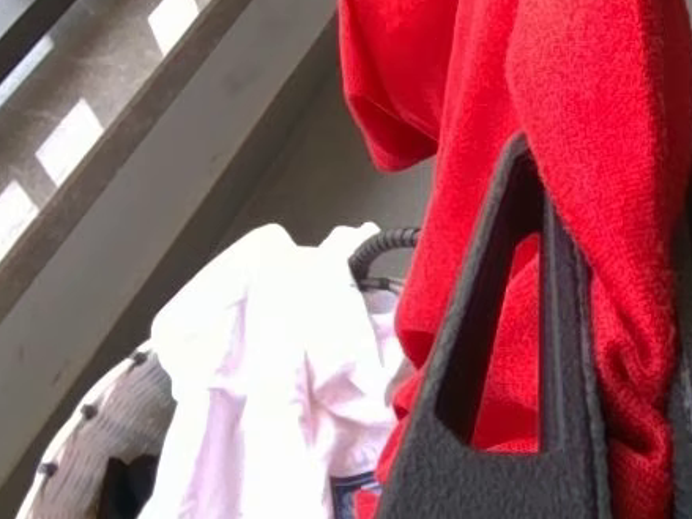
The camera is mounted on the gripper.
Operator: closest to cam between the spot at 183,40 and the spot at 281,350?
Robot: Out of the spot at 183,40 and the spot at 281,350, closest to the camera is the spot at 281,350.
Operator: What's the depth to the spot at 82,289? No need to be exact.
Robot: The camera is separated from the spot at 82,289 by 88 centimetres.
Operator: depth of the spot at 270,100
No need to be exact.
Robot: Relative to the camera, the spot at 270,100 sits at a depth of 103 centimetres.
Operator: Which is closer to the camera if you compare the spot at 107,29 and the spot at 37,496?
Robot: The nearer to the camera, of the spot at 107,29 and the spot at 37,496, is the spot at 37,496.
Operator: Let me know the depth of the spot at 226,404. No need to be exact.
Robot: Along the camera's viewing axis, the spot at 226,404 is 65 centimetres out.
